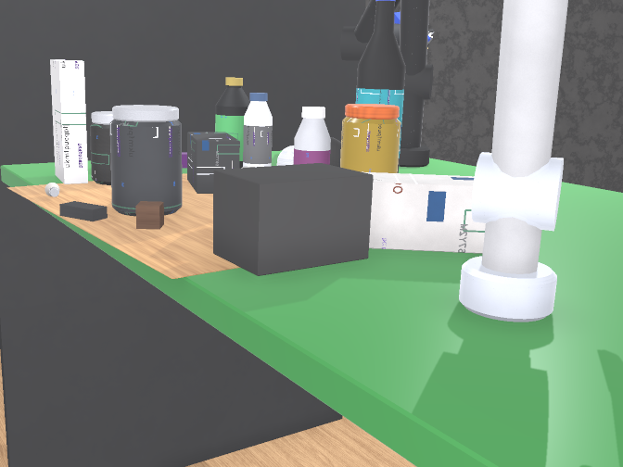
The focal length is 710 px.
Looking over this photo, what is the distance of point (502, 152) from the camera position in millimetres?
542

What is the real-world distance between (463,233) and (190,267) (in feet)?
0.934

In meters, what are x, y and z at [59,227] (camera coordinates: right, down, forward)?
(-0.477, -0.011, 1.328)

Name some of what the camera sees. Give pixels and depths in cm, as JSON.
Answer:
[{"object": "jar", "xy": [146, 157], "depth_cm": 83.5}, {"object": "bottle", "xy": [258, 132], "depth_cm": 120.5}, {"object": "box", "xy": [291, 216], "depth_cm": 64.7}]

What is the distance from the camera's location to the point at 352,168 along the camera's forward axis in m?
0.884

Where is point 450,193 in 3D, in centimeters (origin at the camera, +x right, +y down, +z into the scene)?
(14.1, -4.1, 73.7)

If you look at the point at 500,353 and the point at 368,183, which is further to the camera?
the point at 368,183

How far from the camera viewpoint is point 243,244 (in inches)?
25.77

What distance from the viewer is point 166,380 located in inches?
60.51

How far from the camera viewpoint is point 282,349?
1.660ft

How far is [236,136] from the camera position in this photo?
1236 millimetres

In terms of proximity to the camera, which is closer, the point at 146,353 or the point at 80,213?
the point at 80,213

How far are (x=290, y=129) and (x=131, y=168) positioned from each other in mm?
781

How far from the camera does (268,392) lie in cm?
171.0

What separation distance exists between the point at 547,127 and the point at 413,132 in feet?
2.747

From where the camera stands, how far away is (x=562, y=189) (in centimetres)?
117.2

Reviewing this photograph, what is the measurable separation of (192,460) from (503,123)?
1.311 meters

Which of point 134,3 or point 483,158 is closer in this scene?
point 483,158
